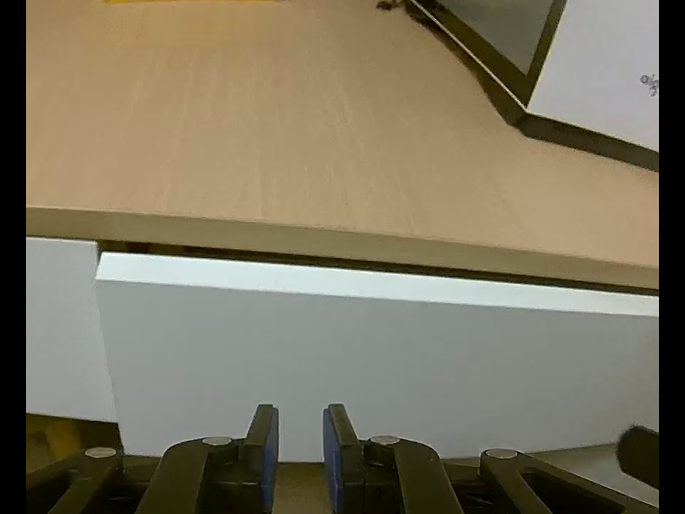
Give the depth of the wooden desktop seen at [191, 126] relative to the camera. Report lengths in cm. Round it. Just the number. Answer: 27
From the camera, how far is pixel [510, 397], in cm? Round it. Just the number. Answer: 29
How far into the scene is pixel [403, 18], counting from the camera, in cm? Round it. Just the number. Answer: 58
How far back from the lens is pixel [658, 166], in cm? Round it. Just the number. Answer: 40
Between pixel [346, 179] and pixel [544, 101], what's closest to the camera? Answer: pixel [346, 179]
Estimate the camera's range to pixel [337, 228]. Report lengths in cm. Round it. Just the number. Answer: 23
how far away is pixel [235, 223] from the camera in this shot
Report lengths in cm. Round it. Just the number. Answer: 21
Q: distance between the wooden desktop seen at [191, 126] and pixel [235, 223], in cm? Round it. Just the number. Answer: 9
